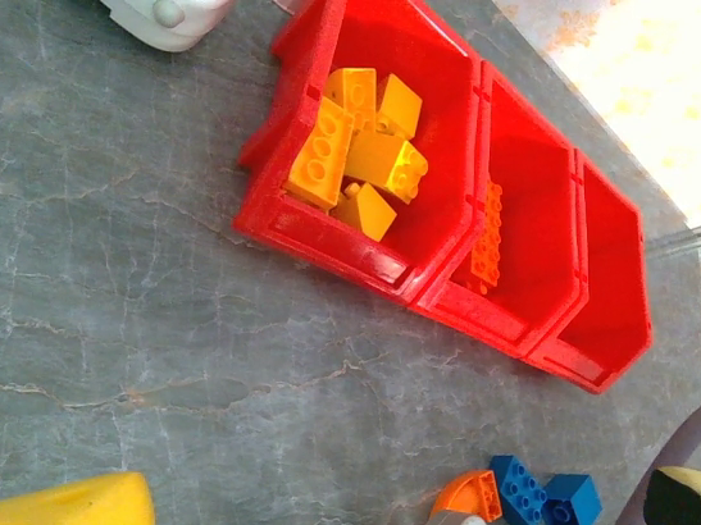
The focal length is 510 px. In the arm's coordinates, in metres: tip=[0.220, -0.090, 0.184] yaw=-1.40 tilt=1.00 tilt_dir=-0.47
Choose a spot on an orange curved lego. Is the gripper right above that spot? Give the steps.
Orange curved lego: pixel (469, 493)
Where the gripper would land: (122, 475)
Gap right in the image ≈ 0.218 m
Gap up in the image ≈ -0.016 m
Image right, in the arm's axes = (cos(yaw), sin(yaw)) = (cos(-1.40), sin(-1.40)) = (0.170, -0.985)
Image up, in the arm's axes = (-sin(yaw), cos(yaw)) = (0.985, 0.170)
Move = gap right × image right + gap up × image up = 0.218 × (0.170, -0.985) + (-0.016) × (0.985, 0.170) = (0.021, -0.217) m
New position = tip + move = (0.220, -0.090) + (0.021, -0.217) = (0.241, -0.307) m
Length of the move = √(0.021² + (-0.217)²) = 0.218 m
Lined up (within 0.02 m)? 0.218 ≥ 0.02, so no
